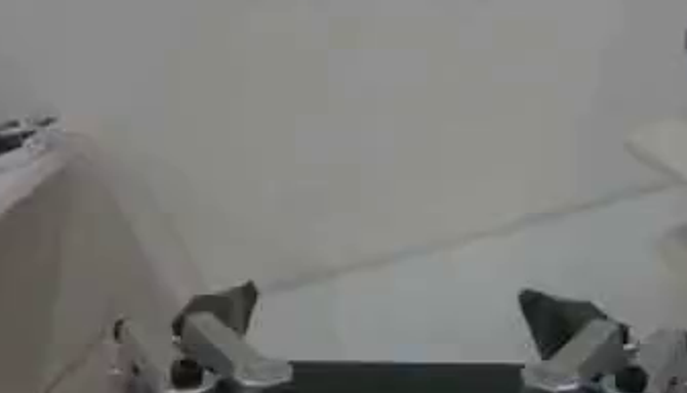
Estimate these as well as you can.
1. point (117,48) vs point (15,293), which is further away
Point (15,293).
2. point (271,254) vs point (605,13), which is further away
Point (271,254).
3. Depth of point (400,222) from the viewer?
~67.9 cm.
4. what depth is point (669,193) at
~63.9 cm.
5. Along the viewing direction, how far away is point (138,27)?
~61.1 cm.
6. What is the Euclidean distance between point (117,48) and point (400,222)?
~31.7 cm.
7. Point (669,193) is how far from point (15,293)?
~66.0 cm.
